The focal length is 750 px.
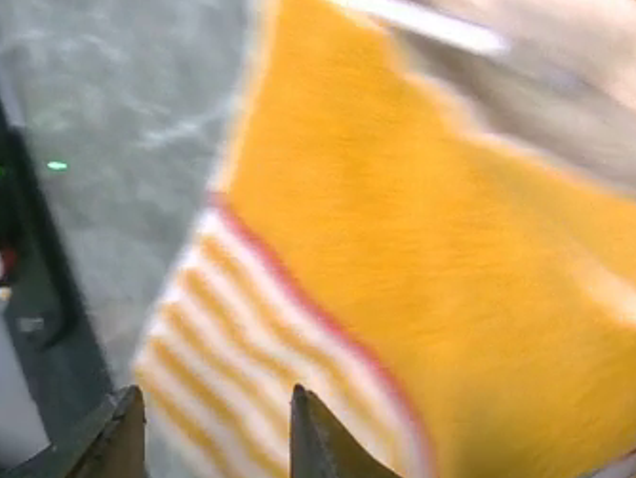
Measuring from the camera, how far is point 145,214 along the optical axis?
0.331 meters

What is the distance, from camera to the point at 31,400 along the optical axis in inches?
19.32

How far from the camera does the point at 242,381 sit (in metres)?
0.251

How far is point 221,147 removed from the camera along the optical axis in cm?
27.7

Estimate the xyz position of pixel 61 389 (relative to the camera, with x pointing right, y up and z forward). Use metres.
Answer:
(-0.157, -0.092, 0.440)

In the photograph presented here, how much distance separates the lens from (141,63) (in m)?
0.312

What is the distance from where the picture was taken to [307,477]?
0.110m

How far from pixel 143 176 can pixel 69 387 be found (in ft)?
0.566

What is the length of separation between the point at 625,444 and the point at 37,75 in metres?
0.359

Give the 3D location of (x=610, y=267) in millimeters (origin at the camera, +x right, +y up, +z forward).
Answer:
(42, -4, 112)

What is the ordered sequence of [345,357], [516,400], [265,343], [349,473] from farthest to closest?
[265,343], [345,357], [516,400], [349,473]

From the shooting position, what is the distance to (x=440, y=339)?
0.178m

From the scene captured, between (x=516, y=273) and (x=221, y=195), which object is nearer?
(x=516, y=273)

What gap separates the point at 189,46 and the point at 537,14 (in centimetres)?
15.7

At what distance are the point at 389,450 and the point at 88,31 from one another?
9.57 inches

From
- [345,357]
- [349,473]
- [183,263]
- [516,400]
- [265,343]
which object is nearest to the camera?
[349,473]

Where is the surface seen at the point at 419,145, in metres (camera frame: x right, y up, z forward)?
(0.023, 0.021, 0.177)

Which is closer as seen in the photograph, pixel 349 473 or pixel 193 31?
pixel 349 473

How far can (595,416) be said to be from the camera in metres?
0.131

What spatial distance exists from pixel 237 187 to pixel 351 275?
0.181ft

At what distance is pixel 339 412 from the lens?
0.217m

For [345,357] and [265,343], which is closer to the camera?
[345,357]

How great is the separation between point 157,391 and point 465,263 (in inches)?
5.96
